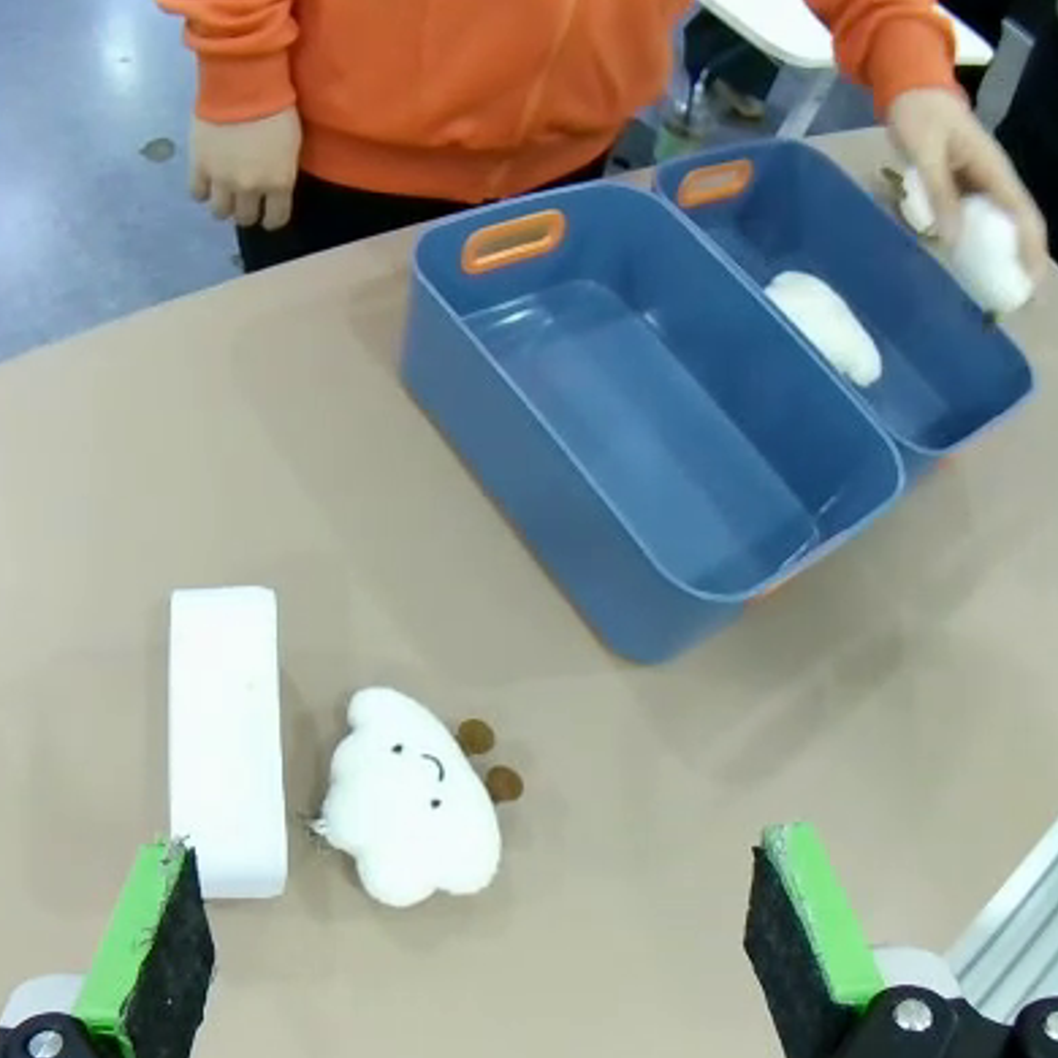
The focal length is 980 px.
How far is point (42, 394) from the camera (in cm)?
53.9
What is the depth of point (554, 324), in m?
0.649
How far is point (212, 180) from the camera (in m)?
0.627
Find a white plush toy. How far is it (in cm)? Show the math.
Location: (408, 807)
Edge pixels: (344, 740), (478, 889)
Size in the image = sqrt((478 - 344)^2 + (889 - 740)^2) = 200 px
Actual size ≈ 9.3 cm
Distance = focal length * actual size / size in the image = 980 * 9.3 / 200 = 45.6 cm
